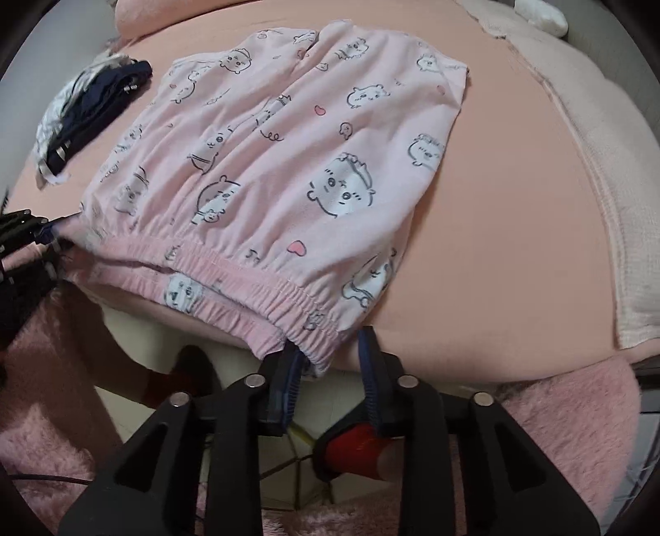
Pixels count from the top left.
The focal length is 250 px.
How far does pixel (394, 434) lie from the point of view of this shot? 0.065 m
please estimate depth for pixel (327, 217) 0.116 m
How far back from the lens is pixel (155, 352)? 0.525 m
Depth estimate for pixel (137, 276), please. 0.098 m
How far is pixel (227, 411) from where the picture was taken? 0.063 m
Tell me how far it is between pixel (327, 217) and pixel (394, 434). 0.093 m
